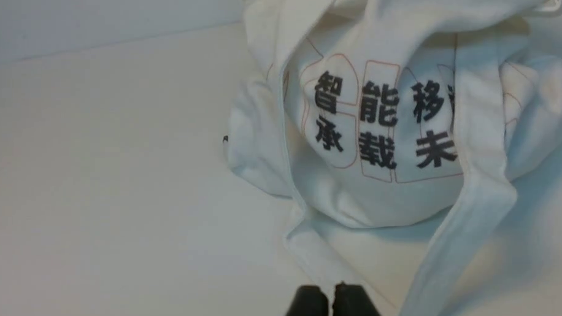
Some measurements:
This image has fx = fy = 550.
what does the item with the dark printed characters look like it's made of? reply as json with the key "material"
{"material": "fabric"}

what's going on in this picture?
a crumpled white cloth bag with black chinese characters and loose straps lies on a pale surface, with the dark tips of a gripper at the bottom edge.

From where the camera stands, is the point at x=322, y=131 or the point at x=234, y=250 closer? Reply in plain English.
In this photo, of the point at x=322, y=131 and the point at x=234, y=250, the one closer to the camera is the point at x=322, y=131.

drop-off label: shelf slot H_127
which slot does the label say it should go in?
slot H_127

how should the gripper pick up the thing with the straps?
pinch one of the straps or a fold of the fabric and lift slowly so it doesn't slip.

Which is nearer to the camera, would you say: the point at x=89, y=170 or the cloth bag at x=389, y=121? Reply in plain English.
Checking the point at x=89, y=170 against the cloth bag at x=389, y=121, the one with less depth is the cloth bag at x=389, y=121.

